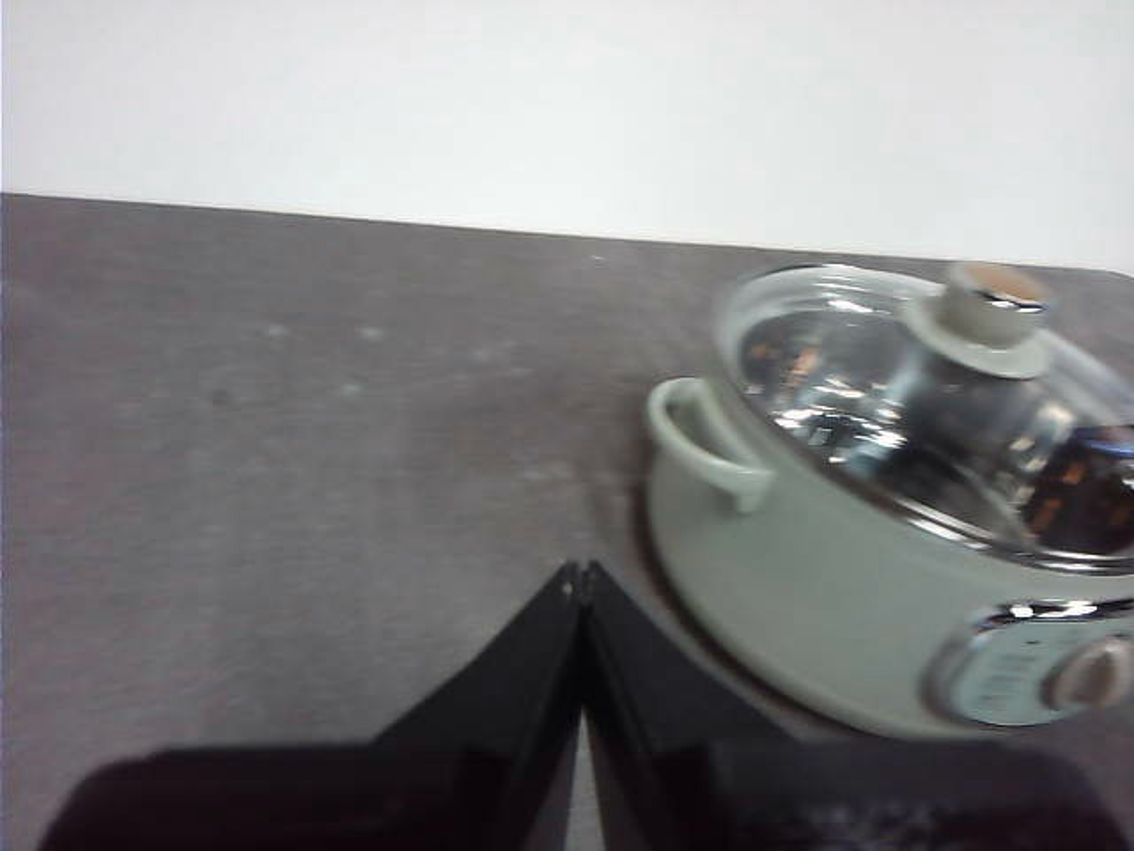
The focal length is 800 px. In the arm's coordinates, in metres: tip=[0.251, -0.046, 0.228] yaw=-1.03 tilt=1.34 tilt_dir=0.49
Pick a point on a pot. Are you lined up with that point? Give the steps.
Pot: at (833, 568)
Spot straight below the gripper: below the image
Offset right in the image ≈ 0.130 m
Offset up in the image ≈ 0.150 m
Image right, in the arm's axes = (cos(yaw), sin(yaw)) = (cos(-1.03), sin(-1.03)) = (0.515, -0.857)
Image up, in the arm's axes = (-sin(yaw), cos(yaw)) = (0.857, 0.515)
Move = offset right · image right + offset up · image up = 0.130 · (0.515, -0.857) + 0.150 · (0.857, 0.515) = (0.196, -0.034) m
Target = tip + move = (0.251, -0.046) + (0.196, -0.034) = (0.447, -0.080) m
Length of the move = √(0.196² + (-0.034)²) = 0.199 m
Lined up (within 0.02 m)? 0.199 ≥ 0.02, so no
